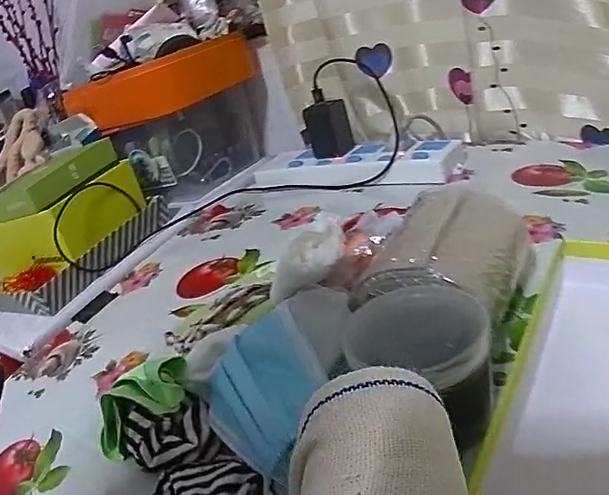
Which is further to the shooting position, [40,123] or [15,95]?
[15,95]

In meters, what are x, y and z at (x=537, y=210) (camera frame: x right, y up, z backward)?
(0.204, 0.041, -0.444)

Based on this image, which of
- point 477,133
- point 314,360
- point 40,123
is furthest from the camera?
point 40,123

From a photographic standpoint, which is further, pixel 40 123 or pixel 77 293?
pixel 40 123

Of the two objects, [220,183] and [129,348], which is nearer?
[129,348]

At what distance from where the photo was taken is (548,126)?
59.1 cm

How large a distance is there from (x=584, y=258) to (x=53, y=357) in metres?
0.468

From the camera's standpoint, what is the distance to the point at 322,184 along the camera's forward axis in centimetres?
63.7

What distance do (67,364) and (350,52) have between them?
50.2 centimetres

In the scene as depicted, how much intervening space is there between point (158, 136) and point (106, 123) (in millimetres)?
86

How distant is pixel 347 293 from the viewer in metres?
0.308

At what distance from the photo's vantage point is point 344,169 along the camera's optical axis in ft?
2.016

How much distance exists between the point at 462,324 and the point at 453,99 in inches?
19.16

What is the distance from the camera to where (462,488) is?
11.0 cm

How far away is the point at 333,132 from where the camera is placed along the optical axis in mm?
629

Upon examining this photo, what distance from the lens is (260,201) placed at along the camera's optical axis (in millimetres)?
657

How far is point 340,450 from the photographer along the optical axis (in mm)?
118

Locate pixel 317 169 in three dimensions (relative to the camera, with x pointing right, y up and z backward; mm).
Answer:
(14, 95, -636)

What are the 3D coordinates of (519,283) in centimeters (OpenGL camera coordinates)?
(14.2, -2.0, -33.3)

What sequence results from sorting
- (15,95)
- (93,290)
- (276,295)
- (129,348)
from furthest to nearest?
(15,95) > (93,290) > (129,348) > (276,295)

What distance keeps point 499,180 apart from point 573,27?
19.9 cm

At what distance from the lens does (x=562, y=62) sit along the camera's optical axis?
526mm

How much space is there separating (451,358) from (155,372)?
18.1cm
